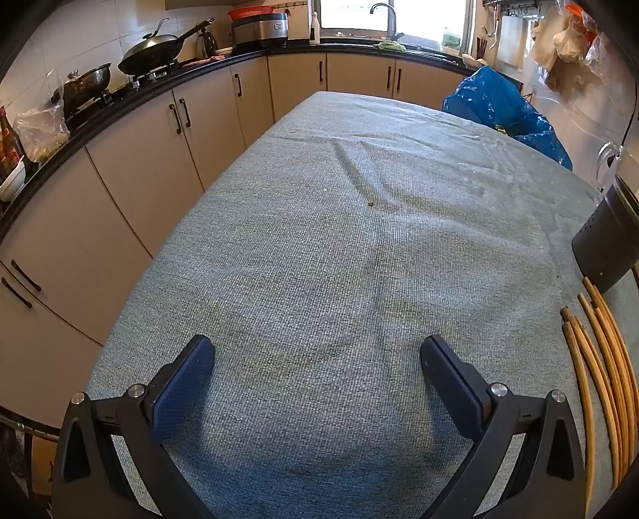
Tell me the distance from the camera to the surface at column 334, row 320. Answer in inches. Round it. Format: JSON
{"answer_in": 5}
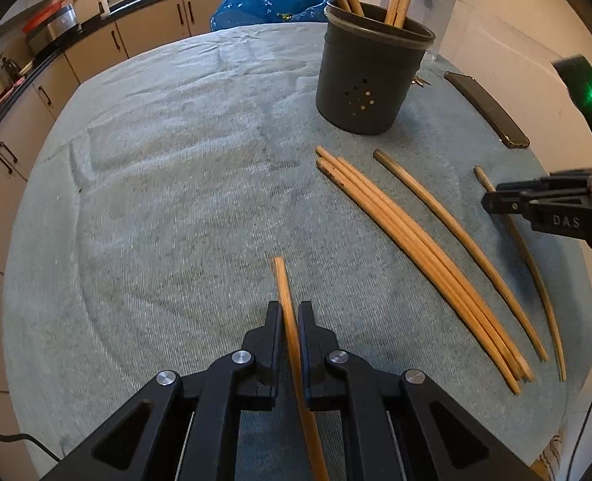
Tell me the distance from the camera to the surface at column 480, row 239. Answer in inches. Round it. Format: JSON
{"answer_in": 6}
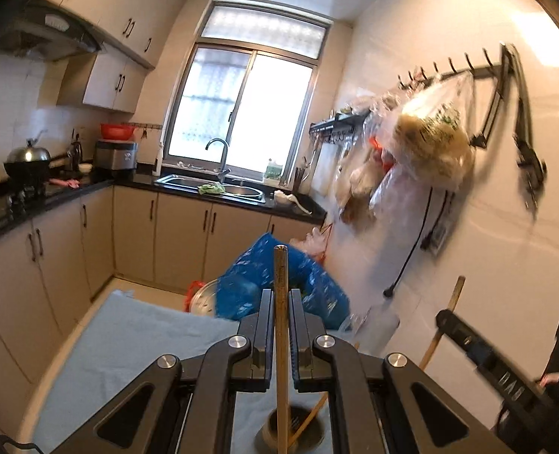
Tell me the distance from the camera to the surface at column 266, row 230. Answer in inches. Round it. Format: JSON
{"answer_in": 57}
